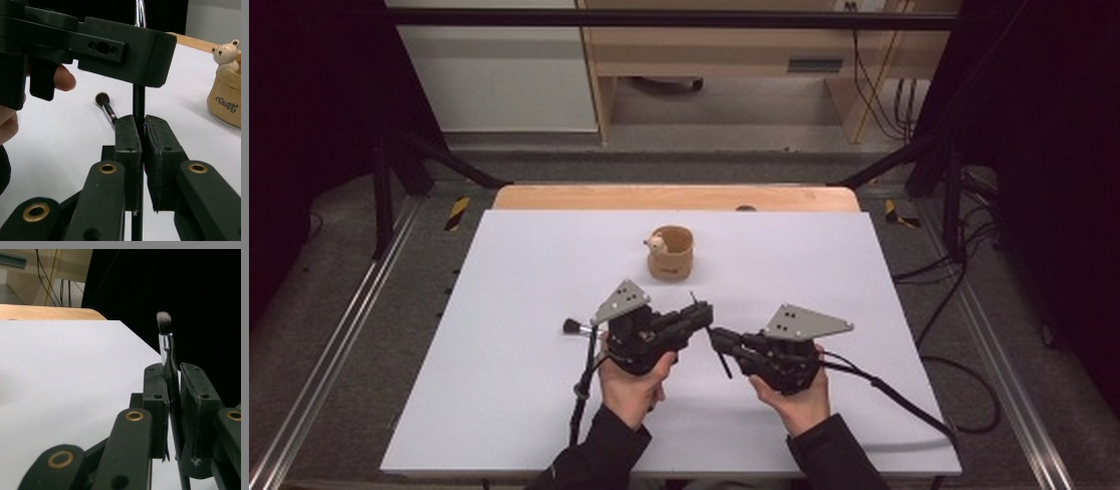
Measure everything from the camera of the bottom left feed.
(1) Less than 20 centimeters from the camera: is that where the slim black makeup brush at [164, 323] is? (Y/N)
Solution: Y.
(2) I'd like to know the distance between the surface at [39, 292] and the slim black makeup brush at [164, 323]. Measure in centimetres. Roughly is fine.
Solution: 173 centimeters.
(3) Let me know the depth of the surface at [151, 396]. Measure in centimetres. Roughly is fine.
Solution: 8 centimeters.
